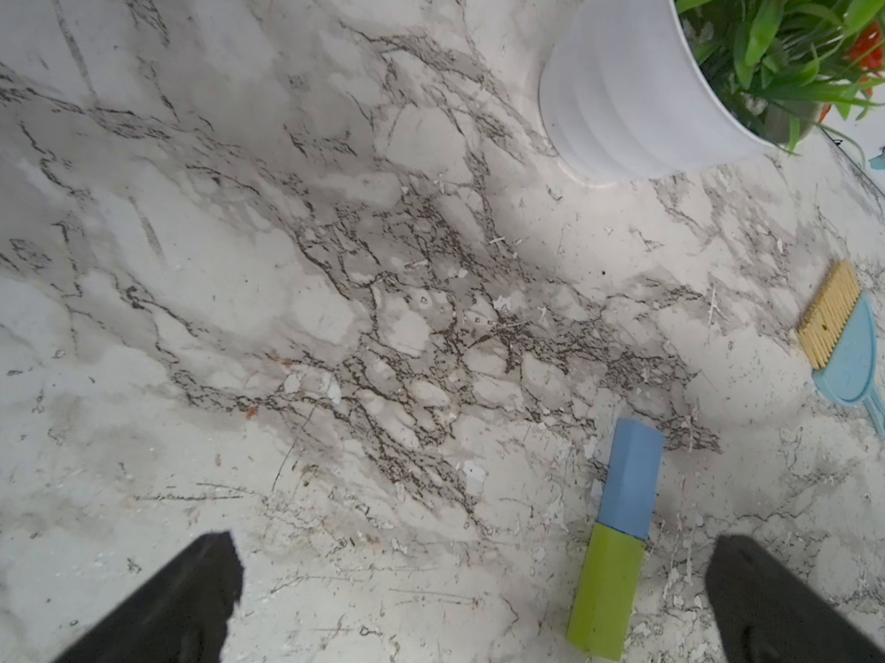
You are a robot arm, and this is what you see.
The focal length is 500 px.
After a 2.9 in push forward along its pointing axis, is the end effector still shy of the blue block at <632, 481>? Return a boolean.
true
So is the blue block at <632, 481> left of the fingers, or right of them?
right
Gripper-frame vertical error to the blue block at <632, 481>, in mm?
150 mm down
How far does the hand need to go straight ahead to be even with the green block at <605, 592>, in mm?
109 mm
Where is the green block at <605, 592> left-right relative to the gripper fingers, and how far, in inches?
2.9 in right
